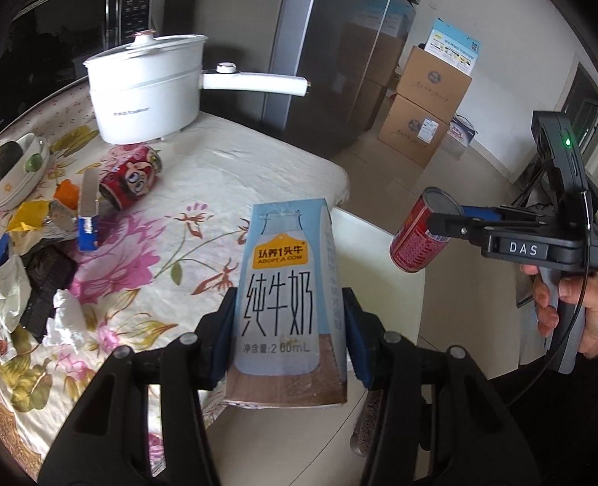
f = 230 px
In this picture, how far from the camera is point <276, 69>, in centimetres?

About 39.6 cm

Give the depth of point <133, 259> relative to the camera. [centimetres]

About 20.5 cm

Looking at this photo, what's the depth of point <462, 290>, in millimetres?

About 700 mm

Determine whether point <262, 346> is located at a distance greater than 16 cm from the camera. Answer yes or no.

No

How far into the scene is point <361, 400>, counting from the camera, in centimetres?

About 44.5 cm

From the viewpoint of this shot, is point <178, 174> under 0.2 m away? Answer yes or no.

No

